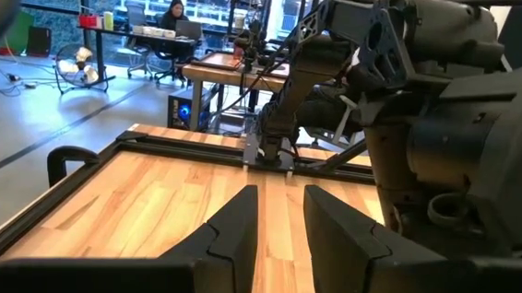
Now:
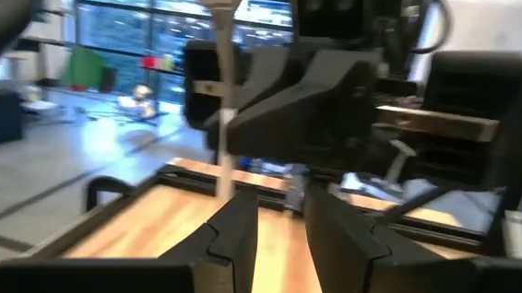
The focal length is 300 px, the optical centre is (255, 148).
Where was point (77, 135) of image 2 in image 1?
[15, 106]
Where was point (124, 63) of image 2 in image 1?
[57, 21]
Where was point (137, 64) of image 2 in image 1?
[72, 22]
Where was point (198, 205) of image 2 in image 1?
[163, 166]
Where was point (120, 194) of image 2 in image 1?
[83, 162]
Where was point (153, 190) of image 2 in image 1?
[117, 156]
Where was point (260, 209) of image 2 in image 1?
[221, 167]
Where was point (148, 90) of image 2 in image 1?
[88, 53]
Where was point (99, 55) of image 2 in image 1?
[25, 13]
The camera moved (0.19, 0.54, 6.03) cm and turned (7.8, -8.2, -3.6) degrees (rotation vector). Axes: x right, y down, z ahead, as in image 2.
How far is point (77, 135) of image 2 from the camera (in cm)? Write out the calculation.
In image 1: (15, 106)
Lens distortion: small
With the camera's turn undone = (15, 106) rotated by (-7.8, 8.2, 3.6) degrees = (82, 137)
Shift in x = 82 - 77 = 5 px, too small to triangulate
Estimated depth: about 324.6 cm
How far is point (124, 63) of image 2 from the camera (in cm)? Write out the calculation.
In image 1: (57, 21)
Lens distortion: small
With the camera's turn undone = (57, 21) rotated by (-7.8, 8.2, 3.6) degrees = (127, 65)
Shift in x = 127 - 124 = 3 px, too small to triangulate
Estimated depth: about 451.7 cm
